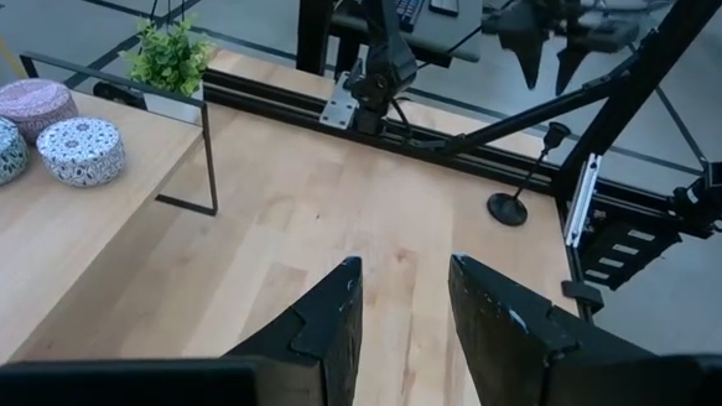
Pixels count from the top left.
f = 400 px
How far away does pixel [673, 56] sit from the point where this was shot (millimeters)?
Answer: Seen from the camera, pixel [673, 56] lies at a depth of 526 mm.
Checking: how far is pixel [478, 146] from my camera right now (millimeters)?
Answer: Pixel [478, 146] lies at roughly 748 mm from the camera.
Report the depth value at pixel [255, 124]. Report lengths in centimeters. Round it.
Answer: The distance between the lens and pixel [255, 124] is 70 cm.
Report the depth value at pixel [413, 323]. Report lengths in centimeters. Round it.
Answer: The depth of pixel [413, 323] is 50 cm.
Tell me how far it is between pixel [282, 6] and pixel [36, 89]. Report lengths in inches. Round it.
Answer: Pixel [282, 6] and pixel [36, 89] sit about 119 in from each other.
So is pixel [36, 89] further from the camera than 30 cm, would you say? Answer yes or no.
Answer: yes
